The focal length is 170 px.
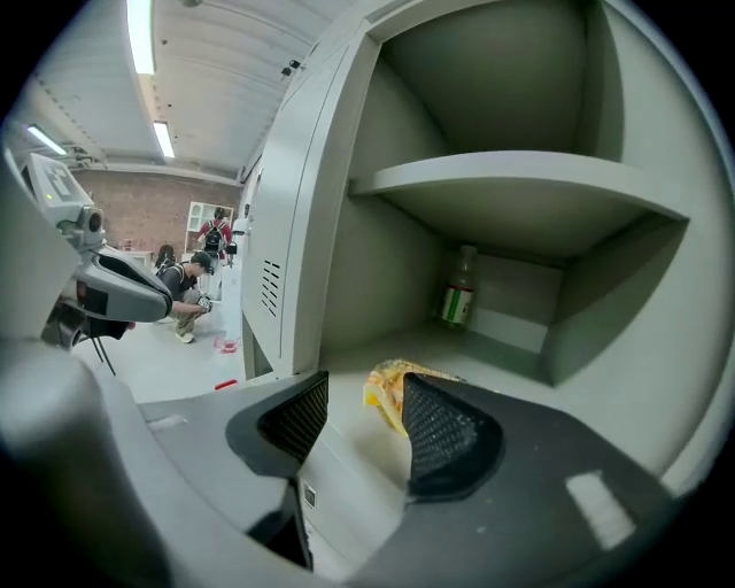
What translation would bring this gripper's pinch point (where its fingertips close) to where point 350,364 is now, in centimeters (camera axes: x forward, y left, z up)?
(8.7, 1.0, -3.4)

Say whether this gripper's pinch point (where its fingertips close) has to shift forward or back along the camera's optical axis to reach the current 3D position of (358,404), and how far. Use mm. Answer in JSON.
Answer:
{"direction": "forward", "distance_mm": 28}

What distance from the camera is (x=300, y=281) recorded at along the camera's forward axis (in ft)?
0.46

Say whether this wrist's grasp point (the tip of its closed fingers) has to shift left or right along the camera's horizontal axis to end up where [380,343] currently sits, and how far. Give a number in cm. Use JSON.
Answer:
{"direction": "right", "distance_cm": 3.1}

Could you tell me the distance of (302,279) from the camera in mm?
139

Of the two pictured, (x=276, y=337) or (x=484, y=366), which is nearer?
(x=276, y=337)

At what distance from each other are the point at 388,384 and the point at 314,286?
10.2cm

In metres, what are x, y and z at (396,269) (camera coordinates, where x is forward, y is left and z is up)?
(0.279, -0.052, 0.035)

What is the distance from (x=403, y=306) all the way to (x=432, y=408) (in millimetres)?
261

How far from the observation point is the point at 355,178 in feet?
0.55

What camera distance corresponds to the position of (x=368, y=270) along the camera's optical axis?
0.23 m

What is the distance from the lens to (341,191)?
0.450 ft

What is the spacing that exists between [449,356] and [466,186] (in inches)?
9.37

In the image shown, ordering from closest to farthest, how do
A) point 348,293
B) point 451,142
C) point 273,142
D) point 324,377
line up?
point 324,377
point 348,293
point 273,142
point 451,142

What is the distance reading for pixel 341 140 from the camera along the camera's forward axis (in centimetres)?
12.4

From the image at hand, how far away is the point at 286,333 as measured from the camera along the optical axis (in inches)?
6.25

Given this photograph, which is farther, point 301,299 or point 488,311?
point 488,311

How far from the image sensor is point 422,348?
10.49 inches

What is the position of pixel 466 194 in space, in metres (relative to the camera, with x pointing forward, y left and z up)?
(0.133, -0.092, 0.087)

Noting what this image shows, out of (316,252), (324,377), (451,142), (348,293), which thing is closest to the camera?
(324,377)

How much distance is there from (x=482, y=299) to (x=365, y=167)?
0.38m

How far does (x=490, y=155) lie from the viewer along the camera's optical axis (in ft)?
0.27

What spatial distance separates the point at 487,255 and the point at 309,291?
1.348 ft

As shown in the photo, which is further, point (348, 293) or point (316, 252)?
point (348, 293)

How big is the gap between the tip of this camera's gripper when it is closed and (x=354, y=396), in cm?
5.7

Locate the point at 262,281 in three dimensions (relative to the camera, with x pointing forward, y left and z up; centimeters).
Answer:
(21.8, 14.1, 1.2)

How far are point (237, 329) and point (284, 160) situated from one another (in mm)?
1879
